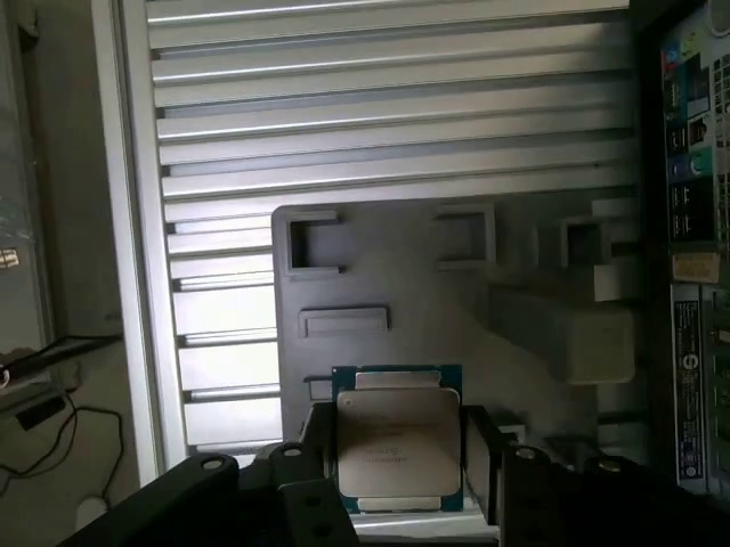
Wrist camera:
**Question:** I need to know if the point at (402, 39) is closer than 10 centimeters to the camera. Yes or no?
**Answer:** no

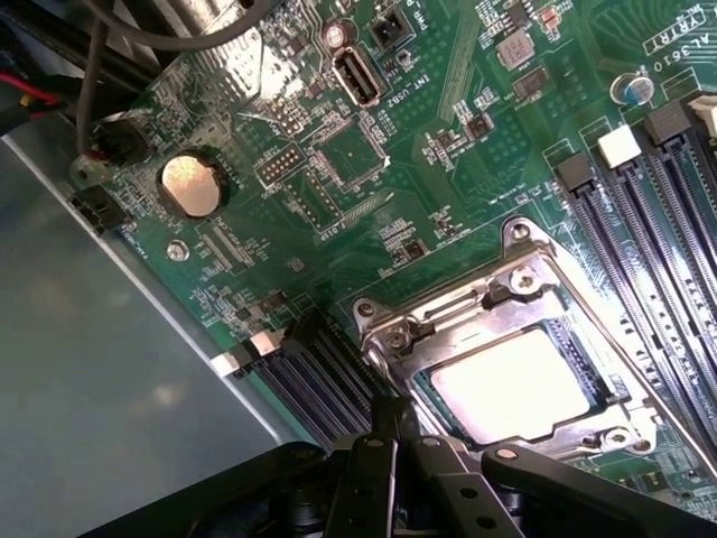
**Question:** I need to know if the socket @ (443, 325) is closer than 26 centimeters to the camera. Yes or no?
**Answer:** yes

